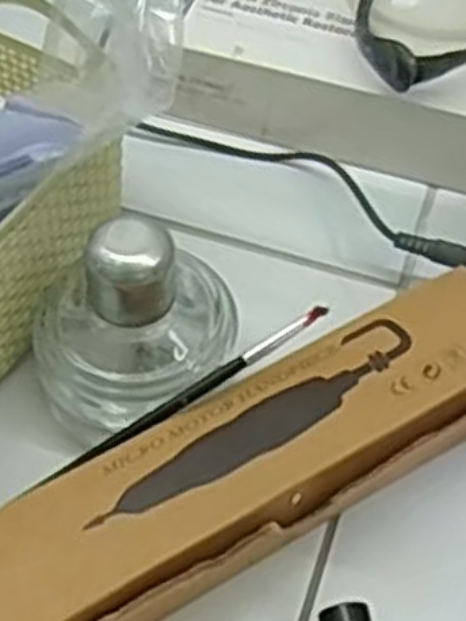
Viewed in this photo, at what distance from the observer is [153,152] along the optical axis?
0.450 meters

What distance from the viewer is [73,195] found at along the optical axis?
0.364 metres

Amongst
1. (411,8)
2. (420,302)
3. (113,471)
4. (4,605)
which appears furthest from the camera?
(411,8)

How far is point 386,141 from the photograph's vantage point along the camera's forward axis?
1.468ft

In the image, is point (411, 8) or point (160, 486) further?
point (411, 8)

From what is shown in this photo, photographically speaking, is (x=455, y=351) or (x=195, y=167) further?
(x=195, y=167)

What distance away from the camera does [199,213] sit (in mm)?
462

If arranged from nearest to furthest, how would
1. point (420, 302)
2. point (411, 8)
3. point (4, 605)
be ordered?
point (4, 605) < point (420, 302) < point (411, 8)

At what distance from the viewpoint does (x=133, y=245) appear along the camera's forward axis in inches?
12.93

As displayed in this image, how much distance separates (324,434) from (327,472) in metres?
0.013

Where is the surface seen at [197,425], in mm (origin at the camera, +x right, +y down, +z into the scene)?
(-12, 39, 342)

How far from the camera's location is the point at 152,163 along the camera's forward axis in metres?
0.452

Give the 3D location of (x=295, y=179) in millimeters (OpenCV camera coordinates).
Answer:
(29, -60, 458)

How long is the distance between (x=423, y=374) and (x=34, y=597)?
150mm

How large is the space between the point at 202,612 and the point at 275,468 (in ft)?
0.196

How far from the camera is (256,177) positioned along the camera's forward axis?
1.504 ft

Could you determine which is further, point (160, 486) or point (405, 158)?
point (405, 158)

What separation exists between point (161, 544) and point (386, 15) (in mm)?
248

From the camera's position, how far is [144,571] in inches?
12.18

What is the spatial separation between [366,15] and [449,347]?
0.159 meters

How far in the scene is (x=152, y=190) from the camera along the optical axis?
0.456 metres

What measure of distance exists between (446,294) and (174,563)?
0.465 ft

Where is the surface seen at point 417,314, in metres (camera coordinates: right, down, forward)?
(0.067, 0.001, 0.367)
